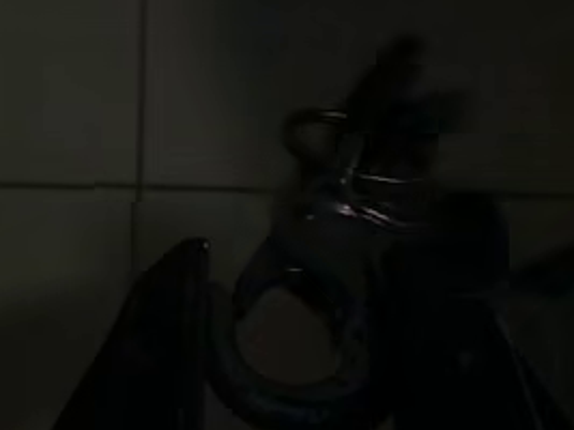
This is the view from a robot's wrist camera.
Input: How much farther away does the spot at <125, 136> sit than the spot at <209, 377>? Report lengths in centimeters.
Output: 51.8
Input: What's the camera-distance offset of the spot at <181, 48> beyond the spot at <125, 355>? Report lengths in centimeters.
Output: 53.4
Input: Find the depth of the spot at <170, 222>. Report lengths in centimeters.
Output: 61.3
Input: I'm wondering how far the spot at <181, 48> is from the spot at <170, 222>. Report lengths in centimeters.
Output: 12.6
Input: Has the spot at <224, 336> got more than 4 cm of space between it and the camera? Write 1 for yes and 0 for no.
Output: 1
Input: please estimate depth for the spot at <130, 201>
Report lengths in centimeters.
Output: 61.5
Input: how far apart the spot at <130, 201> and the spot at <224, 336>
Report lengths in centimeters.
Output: 52.6
